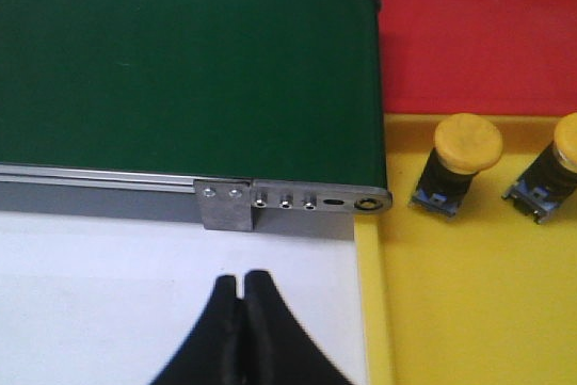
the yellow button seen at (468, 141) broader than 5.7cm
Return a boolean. false
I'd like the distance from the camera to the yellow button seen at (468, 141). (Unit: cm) Around 30.0cm.
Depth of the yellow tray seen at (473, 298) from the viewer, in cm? Its depth is about 33.1cm.
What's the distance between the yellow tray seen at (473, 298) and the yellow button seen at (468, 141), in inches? Somewhere around 4.0in.
